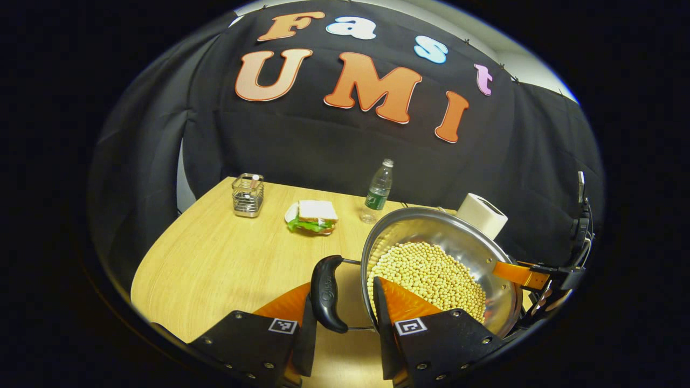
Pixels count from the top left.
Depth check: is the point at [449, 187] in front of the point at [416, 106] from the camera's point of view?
nope
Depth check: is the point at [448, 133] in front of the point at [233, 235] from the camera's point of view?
nope
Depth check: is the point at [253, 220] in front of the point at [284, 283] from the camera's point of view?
nope
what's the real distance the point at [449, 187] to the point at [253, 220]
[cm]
about 92.5 centimeters
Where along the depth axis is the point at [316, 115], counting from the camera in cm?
about 59.8 centimeters
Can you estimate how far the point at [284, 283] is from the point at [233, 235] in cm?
about 18.6 centimeters
